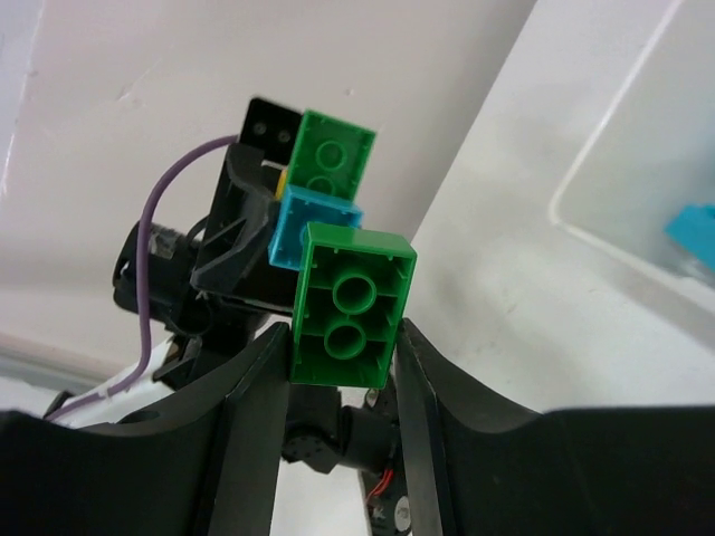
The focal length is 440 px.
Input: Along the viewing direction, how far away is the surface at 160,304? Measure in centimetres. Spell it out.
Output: thirty-four centimetres
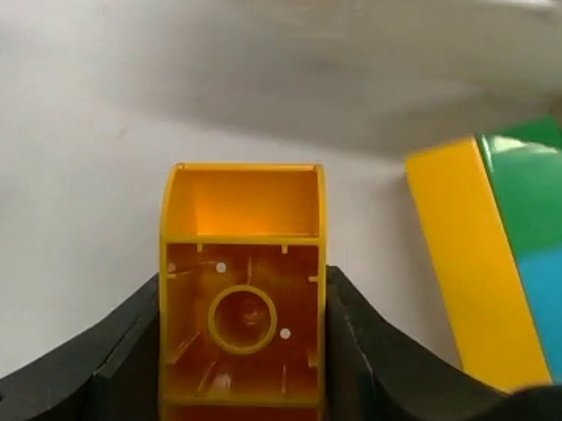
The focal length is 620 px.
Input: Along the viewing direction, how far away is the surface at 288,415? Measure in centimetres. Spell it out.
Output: twelve centimetres
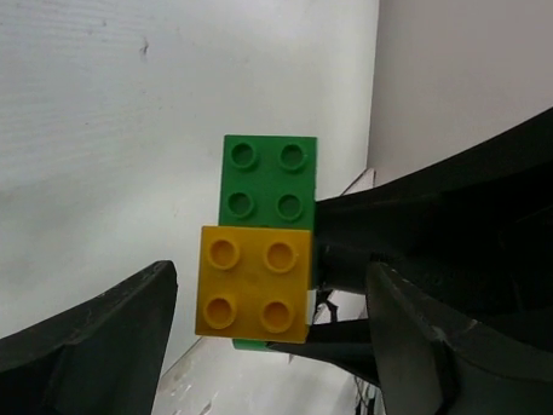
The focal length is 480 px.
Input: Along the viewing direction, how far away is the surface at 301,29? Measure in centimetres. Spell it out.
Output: forty-one centimetres
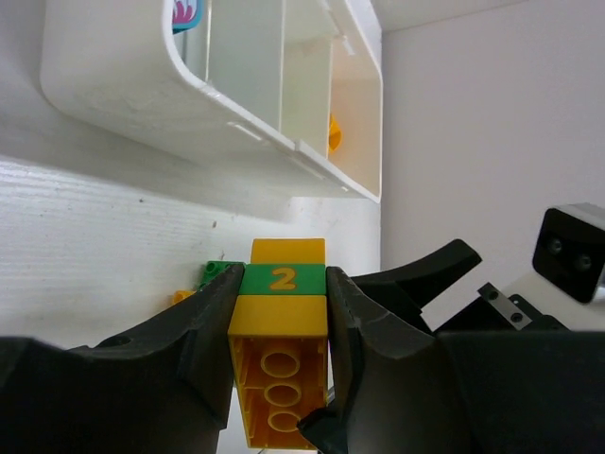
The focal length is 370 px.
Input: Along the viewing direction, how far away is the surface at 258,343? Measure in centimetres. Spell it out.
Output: thirteen centimetres
